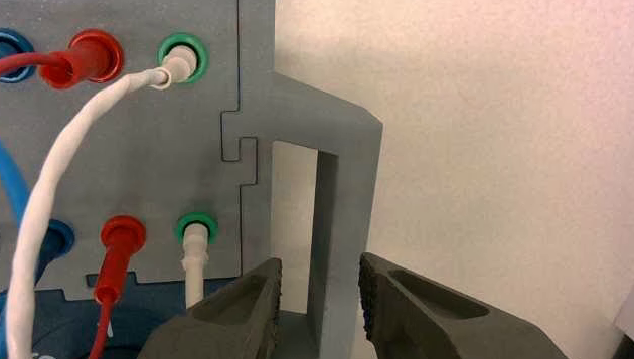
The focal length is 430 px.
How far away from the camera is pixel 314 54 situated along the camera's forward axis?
0.219 metres

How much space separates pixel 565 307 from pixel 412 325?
1.012 ft

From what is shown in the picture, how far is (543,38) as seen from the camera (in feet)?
0.797

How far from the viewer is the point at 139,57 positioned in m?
0.118

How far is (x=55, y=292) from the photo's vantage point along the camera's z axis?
14.1cm

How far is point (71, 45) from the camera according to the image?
0.359 ft

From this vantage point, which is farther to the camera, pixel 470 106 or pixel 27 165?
pixel 470 106

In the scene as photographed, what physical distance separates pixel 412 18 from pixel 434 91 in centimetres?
4.1

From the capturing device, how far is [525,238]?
303 millimetres

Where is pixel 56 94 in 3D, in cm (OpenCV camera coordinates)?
(-7.3, -2.4, 11.7)

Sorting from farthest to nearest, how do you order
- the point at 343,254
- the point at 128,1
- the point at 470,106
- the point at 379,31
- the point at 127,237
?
1. the point at 470,106
2. the point at 379,31
3. the point at 343,254
4. the point at 127,237
5. the point at 128,1

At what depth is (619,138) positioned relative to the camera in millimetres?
282

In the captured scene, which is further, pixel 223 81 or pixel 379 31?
pixel 379 31

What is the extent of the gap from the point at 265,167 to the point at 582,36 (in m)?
0.209

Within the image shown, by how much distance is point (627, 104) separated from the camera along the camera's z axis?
273 millimetres

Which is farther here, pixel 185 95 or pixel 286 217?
pixel 286 217

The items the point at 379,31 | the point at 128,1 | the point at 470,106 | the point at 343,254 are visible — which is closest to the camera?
the point at 128,1

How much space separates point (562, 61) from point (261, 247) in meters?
0.207

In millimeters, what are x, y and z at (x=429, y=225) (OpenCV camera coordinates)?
(72, 30, 280)

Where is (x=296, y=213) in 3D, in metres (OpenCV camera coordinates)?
(-0.013, 0.020, 0.251)

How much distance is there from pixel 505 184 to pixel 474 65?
8.3 cm

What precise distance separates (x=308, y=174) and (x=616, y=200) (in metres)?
0.221

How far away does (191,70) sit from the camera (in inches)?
4.53
